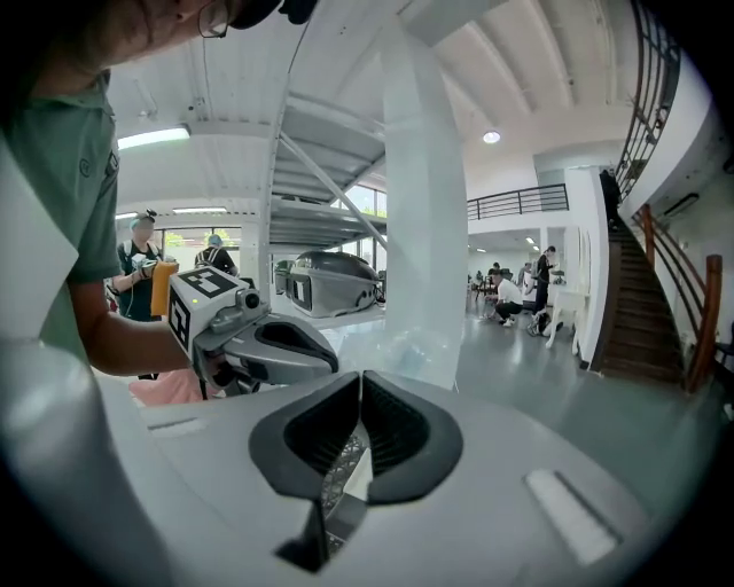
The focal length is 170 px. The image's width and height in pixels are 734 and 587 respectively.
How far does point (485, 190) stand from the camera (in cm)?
447.4

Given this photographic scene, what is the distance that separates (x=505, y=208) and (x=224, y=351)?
6493 millimetres

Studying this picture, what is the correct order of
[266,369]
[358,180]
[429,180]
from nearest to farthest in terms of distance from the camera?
[266,369], [429,180], [358,180]

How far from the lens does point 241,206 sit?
384.4 centimetres

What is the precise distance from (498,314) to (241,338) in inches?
146.16

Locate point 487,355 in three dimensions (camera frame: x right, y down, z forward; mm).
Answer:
(1354, 714, 1591)

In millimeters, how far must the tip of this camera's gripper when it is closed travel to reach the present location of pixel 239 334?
136

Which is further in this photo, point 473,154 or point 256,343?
point 473,154

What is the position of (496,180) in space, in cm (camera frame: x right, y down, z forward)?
(412.5, -342.6, 409.8)

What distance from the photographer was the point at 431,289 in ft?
1.694

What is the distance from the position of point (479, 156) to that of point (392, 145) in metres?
6.470

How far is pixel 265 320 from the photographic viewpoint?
0.192m

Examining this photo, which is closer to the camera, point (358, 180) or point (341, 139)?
point (341, 139)

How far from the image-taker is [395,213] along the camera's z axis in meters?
0.614

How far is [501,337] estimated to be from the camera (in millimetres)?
1998

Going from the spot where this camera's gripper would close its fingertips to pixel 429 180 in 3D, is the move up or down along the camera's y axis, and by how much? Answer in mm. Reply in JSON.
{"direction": "up", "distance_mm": 398}

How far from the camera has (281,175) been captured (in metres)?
1.002

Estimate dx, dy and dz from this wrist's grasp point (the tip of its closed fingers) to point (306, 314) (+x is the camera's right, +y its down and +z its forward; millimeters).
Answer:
(-231, 49, 601)

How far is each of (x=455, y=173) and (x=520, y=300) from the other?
2940mm

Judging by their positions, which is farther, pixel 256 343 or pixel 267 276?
pixel 267 276

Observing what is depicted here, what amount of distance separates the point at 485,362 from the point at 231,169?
174.28 inches

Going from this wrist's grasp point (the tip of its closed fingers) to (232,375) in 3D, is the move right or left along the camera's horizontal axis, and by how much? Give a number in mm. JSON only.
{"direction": "left", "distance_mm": 138}

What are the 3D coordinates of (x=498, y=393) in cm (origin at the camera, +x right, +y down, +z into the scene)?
(103.7, 79.7, 102.3)

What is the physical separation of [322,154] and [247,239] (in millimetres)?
4948

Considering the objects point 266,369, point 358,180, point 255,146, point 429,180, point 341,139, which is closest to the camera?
point 266,369

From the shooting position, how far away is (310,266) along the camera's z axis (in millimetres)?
673

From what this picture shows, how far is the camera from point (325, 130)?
2.105 feet
